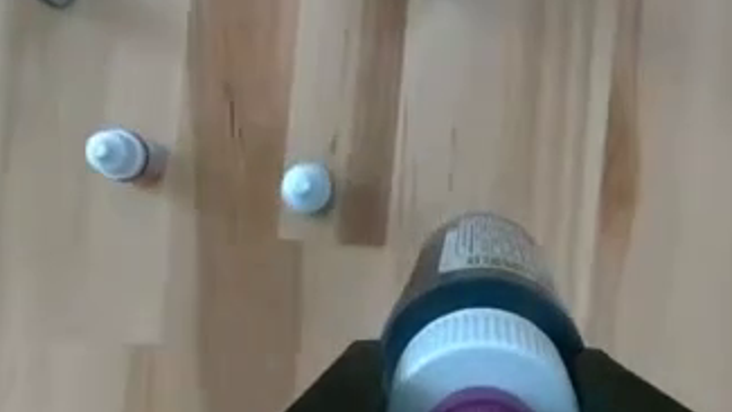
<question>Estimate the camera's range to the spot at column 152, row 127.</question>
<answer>12.0 in</answer>
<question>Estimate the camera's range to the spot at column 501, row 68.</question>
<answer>12.0 in</answer>
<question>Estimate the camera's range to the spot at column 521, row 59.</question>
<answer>12.0 in</answer>
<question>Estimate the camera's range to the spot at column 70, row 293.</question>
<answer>11.9 in</answer>
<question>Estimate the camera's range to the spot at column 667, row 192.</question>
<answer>11.8 in</answer>
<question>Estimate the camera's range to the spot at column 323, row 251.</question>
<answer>11.9 in</answer>
